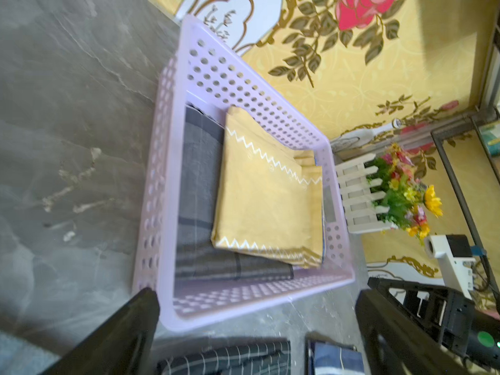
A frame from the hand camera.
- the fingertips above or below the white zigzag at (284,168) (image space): below
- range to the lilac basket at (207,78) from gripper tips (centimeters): 25.4
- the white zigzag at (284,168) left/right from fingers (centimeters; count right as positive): 5.5
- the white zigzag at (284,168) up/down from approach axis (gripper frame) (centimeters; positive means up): -6.1
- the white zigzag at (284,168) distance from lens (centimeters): 37.5
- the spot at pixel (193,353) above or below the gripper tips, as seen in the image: below
